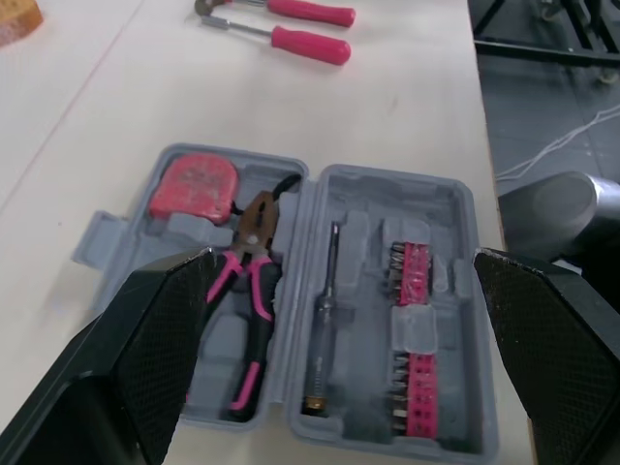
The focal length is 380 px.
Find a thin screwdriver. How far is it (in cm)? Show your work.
Position in the image: (324, 320)
Edge pixels: (314, 416), (331, 224)
Apparent size = √((331 - 314)² + (416 - 224)²) = 193 px
True size ≈ 12.9 cm
Distance = focal length × true size / apparent size = 380 × 12.9 / 193 = 25.4 cm
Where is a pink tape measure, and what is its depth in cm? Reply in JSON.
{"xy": [195, 189], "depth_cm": 28.7}
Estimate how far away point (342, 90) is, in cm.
38.5
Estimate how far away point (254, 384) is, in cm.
22.1
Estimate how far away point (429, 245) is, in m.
0.28
